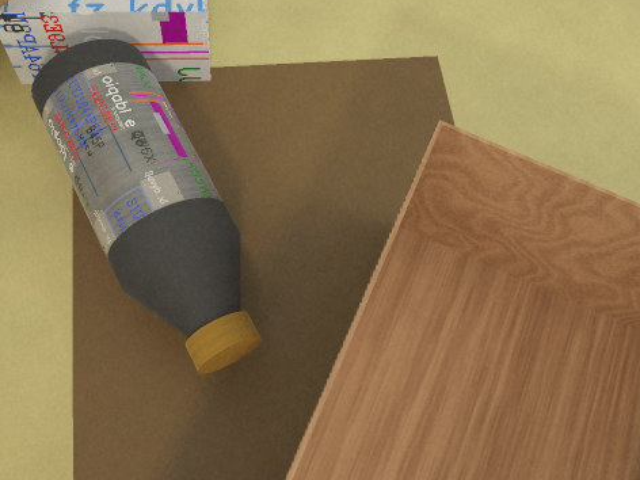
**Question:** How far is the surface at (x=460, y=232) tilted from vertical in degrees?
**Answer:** 0

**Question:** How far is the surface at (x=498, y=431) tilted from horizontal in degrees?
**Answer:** 0

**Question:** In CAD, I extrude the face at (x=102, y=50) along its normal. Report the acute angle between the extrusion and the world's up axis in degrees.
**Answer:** 17

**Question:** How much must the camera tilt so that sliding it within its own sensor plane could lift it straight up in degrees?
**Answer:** 66

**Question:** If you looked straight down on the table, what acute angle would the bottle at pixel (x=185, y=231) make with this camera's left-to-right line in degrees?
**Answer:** 61

